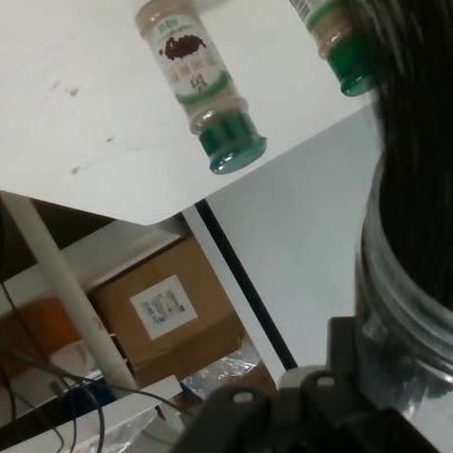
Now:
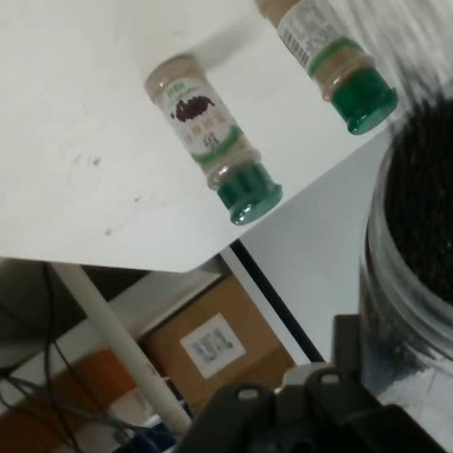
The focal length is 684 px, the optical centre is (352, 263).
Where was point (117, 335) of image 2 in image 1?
[67, 285]
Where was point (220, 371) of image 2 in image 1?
[169, 334]
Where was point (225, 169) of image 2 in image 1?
[210, 114]
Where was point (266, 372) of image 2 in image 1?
[216, 339]
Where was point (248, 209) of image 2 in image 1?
[229, 158]
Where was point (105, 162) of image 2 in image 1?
[82, 94]
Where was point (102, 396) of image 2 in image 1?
[45, 344]
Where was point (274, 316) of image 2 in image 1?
[232, 282]
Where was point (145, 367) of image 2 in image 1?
[93, 321]
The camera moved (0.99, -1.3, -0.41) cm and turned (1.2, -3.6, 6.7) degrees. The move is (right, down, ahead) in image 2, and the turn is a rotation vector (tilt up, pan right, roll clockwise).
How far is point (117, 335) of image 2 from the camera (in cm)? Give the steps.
In image 1: (67, 285)
Lens distortion: small
With the camera's turn undone = (67, 285) rotated by (-1.2, 3.6, -6.7) degrees = (121, 329)
Shift in y = 329 − 335 = -6 px, too small to triangulate
Depth by eye ≈ 120.1 cm
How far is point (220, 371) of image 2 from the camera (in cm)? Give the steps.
In image 1: (169, 334)
Lens distortion: small
With the camera's turn undone = (169, 334) rotated by (-1.2, 3.6, -6.7) degrees = (224, 366)
Shift in y = 366 − 371 = -5 px, too small to triangulate
Depth by eye ≈ 140.6 cm
